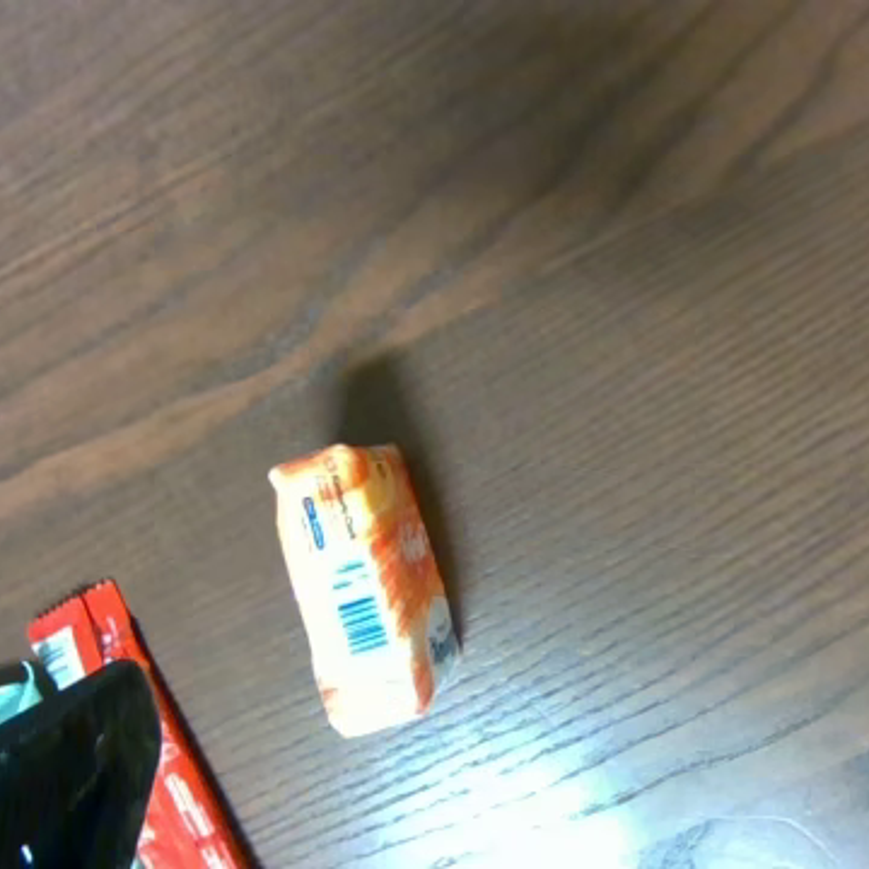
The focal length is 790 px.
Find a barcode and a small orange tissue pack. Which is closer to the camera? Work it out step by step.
Barcode: pixel (54, 650), depth ≈ 26.3 cm
Small orange tissue pack: pixel (365, 580), depth ≈ 20.4 cm
Comparison: 20.4 < 26.3
Closer to the camera: small orange tissue pack
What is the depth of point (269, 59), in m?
0.26
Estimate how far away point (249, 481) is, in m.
0.26
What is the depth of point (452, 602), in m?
0.25
